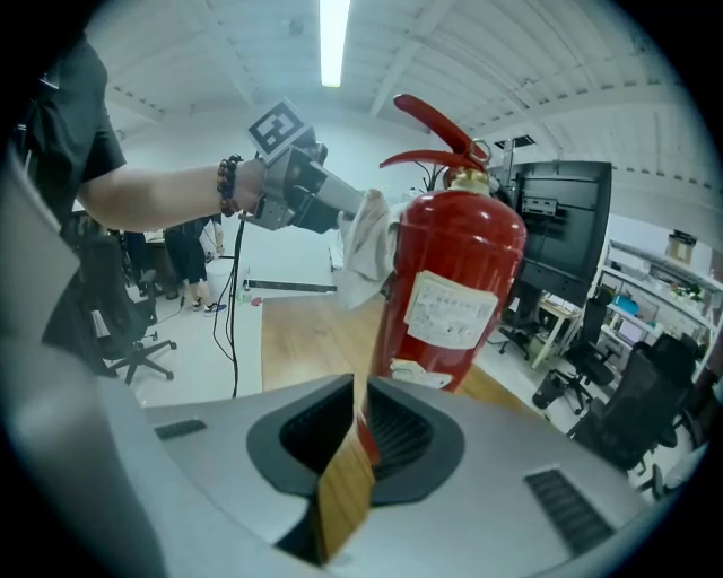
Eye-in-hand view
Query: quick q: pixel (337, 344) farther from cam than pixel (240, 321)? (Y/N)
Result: N
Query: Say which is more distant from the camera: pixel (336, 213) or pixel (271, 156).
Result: pixel (336, 213)
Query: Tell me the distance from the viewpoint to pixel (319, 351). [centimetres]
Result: about 46.0 cm
